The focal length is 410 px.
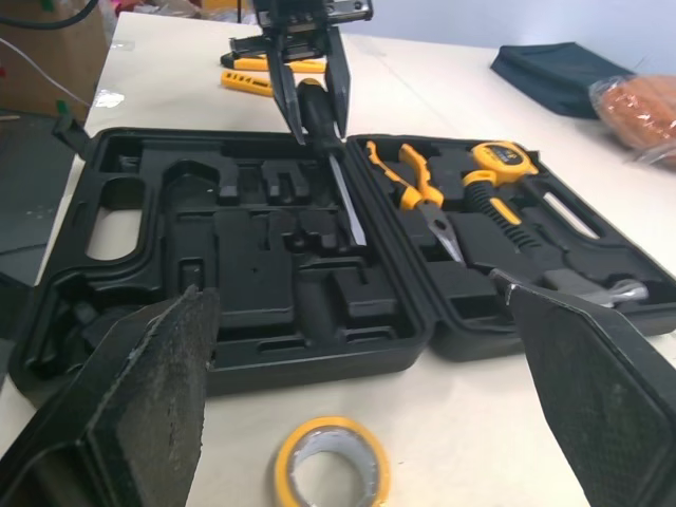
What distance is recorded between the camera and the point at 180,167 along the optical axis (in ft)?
1.037

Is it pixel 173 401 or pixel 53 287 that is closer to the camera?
pixel 173 401

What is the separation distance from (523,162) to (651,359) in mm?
371

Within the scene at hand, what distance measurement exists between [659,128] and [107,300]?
2.032 feet

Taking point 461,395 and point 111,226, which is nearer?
point 461,395

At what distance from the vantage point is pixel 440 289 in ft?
0.804

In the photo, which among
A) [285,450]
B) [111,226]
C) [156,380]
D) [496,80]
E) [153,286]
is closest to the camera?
[156,380]

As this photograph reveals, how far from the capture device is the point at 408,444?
198 mm

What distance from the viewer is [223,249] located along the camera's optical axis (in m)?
0.250

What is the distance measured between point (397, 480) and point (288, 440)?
51mm

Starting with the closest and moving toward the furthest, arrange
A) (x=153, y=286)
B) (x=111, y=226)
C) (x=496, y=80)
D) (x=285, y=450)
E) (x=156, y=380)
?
(x=156, y=380), (x=285, y=450), (x=153, y=286), (x=111, y=226), (x=496, y=80)

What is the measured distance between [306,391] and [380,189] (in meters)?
0.165

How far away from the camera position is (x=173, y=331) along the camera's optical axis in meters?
0.072

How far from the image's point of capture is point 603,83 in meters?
0.560

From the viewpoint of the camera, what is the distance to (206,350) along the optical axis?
0.091 meters

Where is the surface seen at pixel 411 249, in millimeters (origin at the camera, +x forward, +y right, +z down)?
(270, 49, -2)

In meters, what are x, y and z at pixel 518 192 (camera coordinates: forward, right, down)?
(0.373, 0.164, -0.054)

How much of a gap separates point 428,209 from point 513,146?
0.161 meters

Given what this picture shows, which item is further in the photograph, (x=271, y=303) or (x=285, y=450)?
(x=271, y=303)

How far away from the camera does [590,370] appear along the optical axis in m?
0.068

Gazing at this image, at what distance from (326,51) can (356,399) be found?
0.241 meters

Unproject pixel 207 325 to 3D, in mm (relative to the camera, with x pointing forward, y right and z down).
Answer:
(93, -29, 16)

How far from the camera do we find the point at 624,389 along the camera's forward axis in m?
0.060
